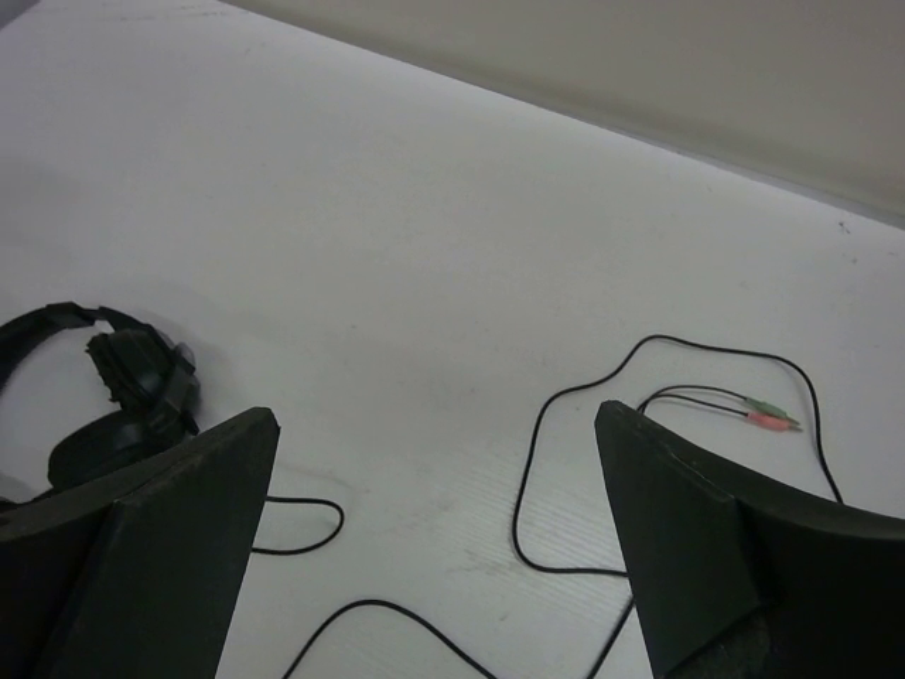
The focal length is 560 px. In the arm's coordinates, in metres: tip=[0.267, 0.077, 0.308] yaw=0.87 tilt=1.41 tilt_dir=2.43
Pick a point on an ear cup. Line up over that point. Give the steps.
Ear cup: at (115, 442)
Where the gripper would land: (442, 578)
Gap right in the image ≈ -0.223 m
Gap up in the image ≈ 0.078 m
Image right, in the arm's axes = (cos(yaw), sin(yaw)) = (cos(0.87), sin(0.87)) = (0.645, 0.764)
Image up, in the arm's axes = (-sin(yaw), cos(yaw)) = (-0.764, 0.645)
Move = gap right × image right + gap up × image up = -0.223 × (0.645, 0.764) + 0.078 × (-0.764, 0.645) = (-0.203, -0.120) m
New position = tip + move = (0.267, 0.077) + (-0.203, -0.120) = (0.064, -0.043) m
Length of the move = √((-0.203)² + (-0.120)²) = 0.236 m
Lined up already (within 0.02 m)? 0.236 ≥ 0.02, so no
